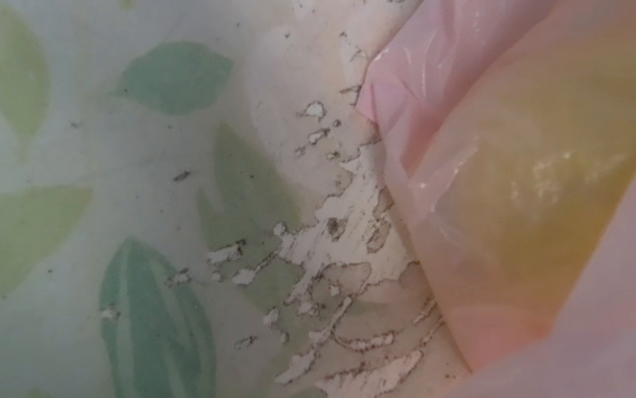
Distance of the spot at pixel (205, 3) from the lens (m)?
0.112 m

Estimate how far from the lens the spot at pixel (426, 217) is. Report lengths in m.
0.113 m

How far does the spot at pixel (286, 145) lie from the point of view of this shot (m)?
0.117 m

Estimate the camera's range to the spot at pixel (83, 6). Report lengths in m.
0.098 m

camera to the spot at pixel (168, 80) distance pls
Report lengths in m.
0.105 m

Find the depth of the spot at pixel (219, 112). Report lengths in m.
0.110 m

